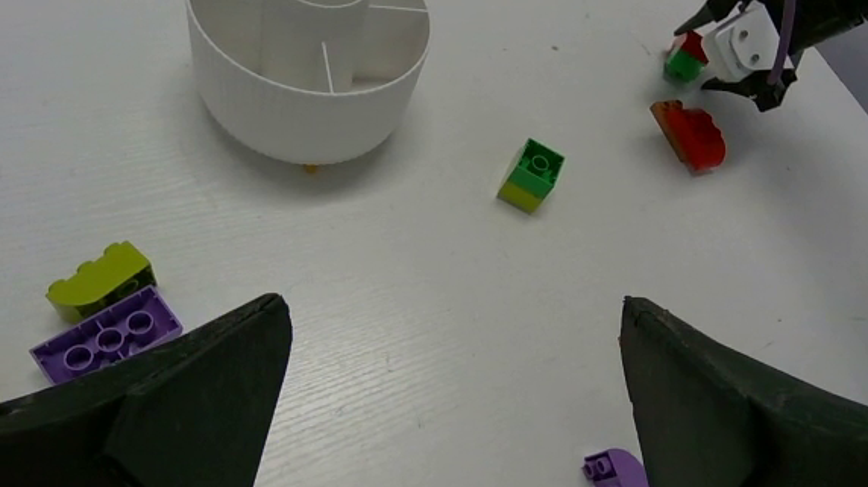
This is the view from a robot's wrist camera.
What width must the gripper clear to close on the green lego at (102,281) in mm?
Answer: 24 mm
What's the distance to the green lego at (102,281) from the camera position in mm?
Answer: 313 mm
